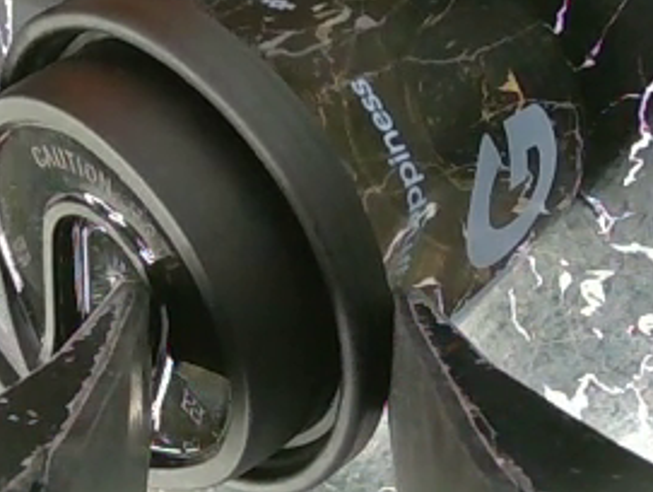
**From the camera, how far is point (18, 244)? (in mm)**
160 millimeters.

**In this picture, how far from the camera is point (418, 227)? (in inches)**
6 inches.

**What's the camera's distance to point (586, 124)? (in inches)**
8 inches.

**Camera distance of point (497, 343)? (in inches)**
10 inches.

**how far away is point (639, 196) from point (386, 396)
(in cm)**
9 centimeters.

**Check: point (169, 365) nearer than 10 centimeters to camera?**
No.

